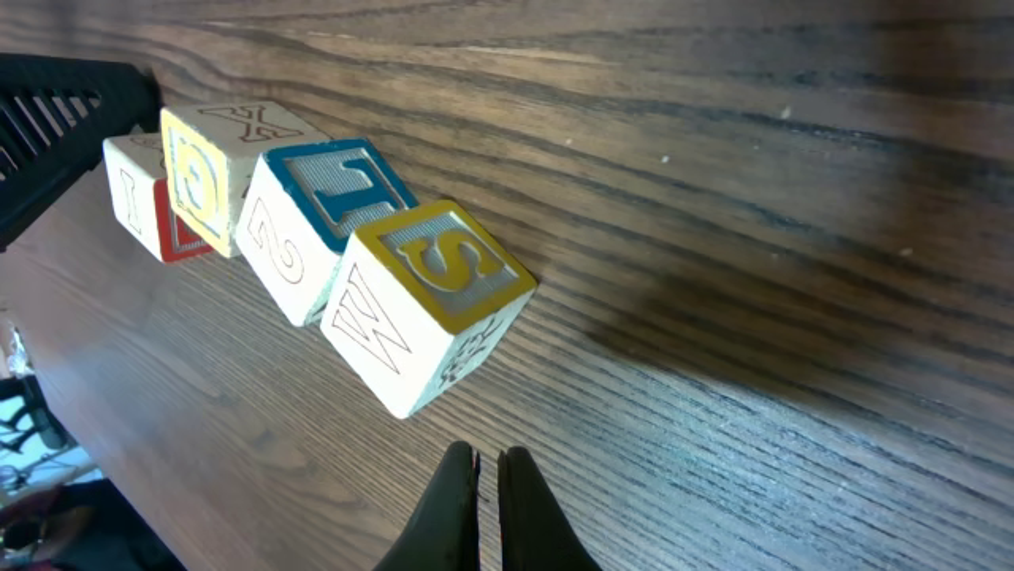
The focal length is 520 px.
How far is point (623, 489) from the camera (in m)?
0.119
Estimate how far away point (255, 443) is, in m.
0.246
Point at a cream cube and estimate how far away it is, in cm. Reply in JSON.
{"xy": [135, 160], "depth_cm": 15.0}
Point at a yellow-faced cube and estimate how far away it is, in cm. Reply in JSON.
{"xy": [216, 135], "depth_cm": 12.2}
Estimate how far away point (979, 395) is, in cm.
7.4
